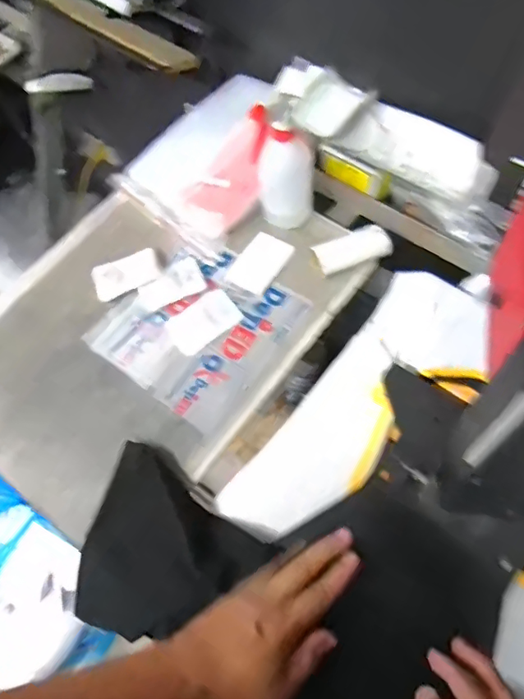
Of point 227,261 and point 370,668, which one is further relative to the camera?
point 227,261

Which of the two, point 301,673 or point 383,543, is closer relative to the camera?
point 301,673

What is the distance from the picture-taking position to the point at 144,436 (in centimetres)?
68.3

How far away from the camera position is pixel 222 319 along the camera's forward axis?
74.0 cm

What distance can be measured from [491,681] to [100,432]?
502mm

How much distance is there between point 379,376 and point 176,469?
273 mm

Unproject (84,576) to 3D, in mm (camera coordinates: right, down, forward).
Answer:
(-198, 251, 594)

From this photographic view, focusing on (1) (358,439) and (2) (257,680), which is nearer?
(2) (257,680)

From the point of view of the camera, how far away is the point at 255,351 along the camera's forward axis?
72.0cm

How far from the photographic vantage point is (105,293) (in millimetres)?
769

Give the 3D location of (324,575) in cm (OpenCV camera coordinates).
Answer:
(5.4, 19.4, 45.9)

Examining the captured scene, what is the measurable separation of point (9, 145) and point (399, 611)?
1.727m

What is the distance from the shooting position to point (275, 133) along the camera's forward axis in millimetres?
662

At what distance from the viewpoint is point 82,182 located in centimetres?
150.3

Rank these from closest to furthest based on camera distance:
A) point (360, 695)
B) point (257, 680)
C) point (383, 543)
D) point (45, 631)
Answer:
1. point (257, 680)
2. point (360, 695)
3. point (383, 543)
4. point (45, 631)

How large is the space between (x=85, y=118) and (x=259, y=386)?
1052 millimetres

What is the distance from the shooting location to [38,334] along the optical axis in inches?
29.71

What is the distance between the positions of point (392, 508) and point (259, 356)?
25.5 centimetres

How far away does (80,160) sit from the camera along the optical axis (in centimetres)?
147.7

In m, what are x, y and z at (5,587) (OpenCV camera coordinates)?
(-0.534, 0.495, 1.112)

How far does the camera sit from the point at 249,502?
632 mm

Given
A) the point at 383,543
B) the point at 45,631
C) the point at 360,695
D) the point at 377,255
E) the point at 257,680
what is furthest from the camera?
the point at 45,631

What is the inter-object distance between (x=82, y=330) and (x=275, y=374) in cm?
28.0
